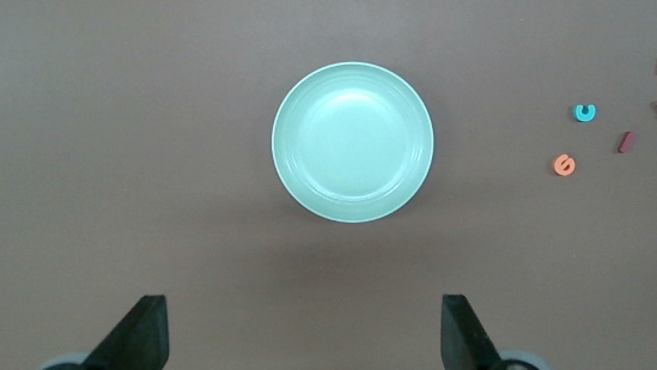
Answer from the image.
Range to the green plate at pixel (x=351, y=127)? 58.1 centimetres
Work out how much the end effector should move sideways and vertically to point at the green plate at pixel (x=351, y=127). 3.0 centimetres to the right and 2.8 centimetres up
